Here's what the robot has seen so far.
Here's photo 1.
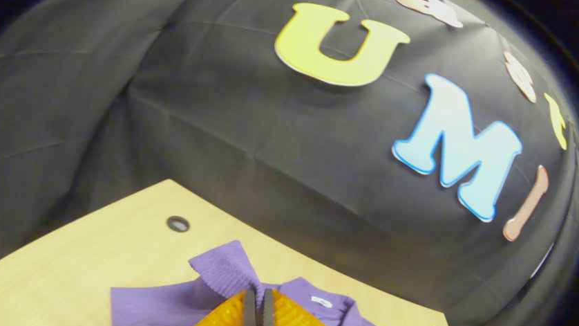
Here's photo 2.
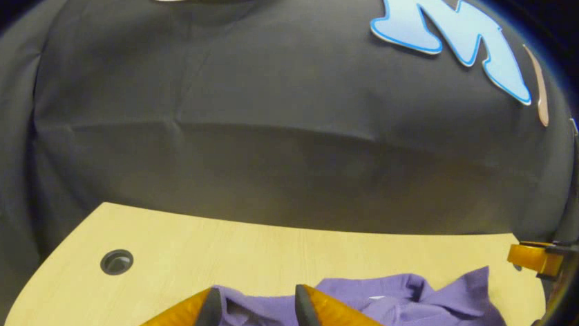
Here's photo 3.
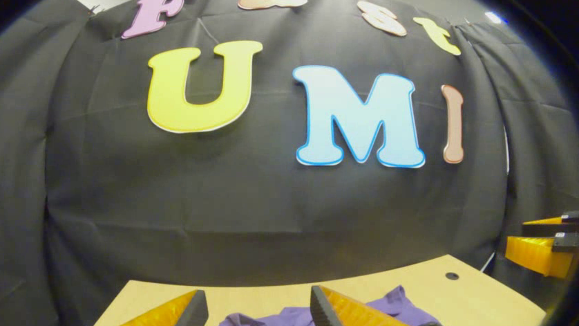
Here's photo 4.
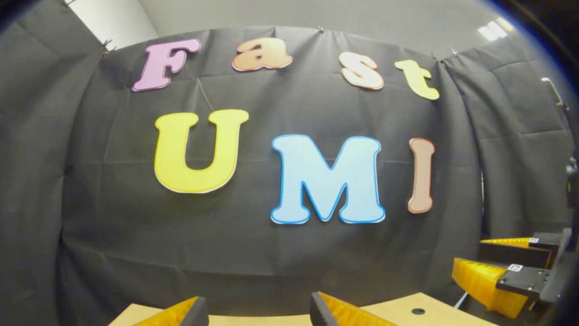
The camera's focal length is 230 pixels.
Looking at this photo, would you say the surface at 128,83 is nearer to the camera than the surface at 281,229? no
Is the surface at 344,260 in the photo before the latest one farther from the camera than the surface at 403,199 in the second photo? yes
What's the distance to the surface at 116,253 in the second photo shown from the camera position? ~0.244 m
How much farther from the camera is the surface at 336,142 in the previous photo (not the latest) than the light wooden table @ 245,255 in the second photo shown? 0.261 m
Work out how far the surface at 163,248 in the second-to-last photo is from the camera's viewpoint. ~0.511 m
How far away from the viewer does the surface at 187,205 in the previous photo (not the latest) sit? ~0.527 m
